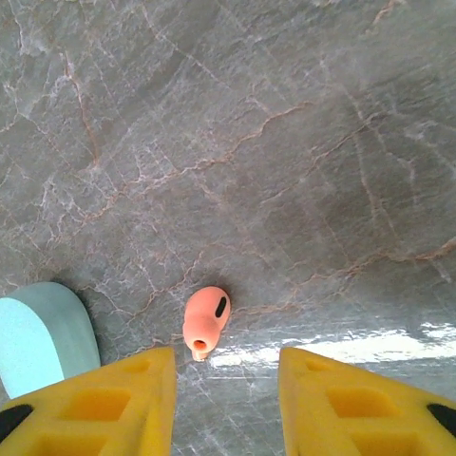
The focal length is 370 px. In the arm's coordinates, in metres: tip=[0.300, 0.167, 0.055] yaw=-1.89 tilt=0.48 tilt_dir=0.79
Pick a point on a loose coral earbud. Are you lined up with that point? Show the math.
Loose coral earbud: pixel (205, 321)
Where the gripper would land: (274, 302)
Gap right in the picture ≈ -0.018 m
Gap up in the picture ≈ -0.004 m
Picture right, in the arm's axes = (cos(yaw), sin(yaw)) = (cos(-1.89), sin(-1.89)) = (-0.314, -0.949)
Picture up, in the arm's axes = (-sin(yaw), cos(yaw)) = (0.949, -0.314)
Move = gap right × picture right + gap up × picture up = -0.018 × (-0.314, -0.949) + (-0.004) × (0.949, -0.314) = (0.002, 0.018) m
Target = tip + move = (0.300, 0.167) + (0.002, 0.018) = (0.302, 0.185) m
Distance to move = √(0.002² + 0.018²) = 0.018 m
Lined up (within 0.02 m)? 0.018 < 0.02, so yes
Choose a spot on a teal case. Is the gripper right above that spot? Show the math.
Teal case: pixel (42, 337)
Where the gripper would land: (274, 302)
Gap right in the picture ≈ -0.085 m
Gap up in the picture ≈ -0.021 m
Picture right, in the arm's axes = (cos(yaw), sin(yaw)) = (cos(-1.89), sin(-1.89)) = (-0.314, -0.949)
Picture up, in the arm's axes = (-sin(yaw), cos(yaw)) = (0.949, -0.314)
Move = gap right × picture right + gap up × picture up = -0.085 × (-0.314, -0.949) + (-0.021) × (0.949, -0.314) = (0.007, 0.087) m
Target = tip + move = (0.300, 0.167) + (0.007, 0.087) = (0.307, 0.254) m
Distance to move = √(0.007² + 0.087²) = 0.087 m
Lined up (within 0.02 m)? 0.087 ≥ 0.02, so no
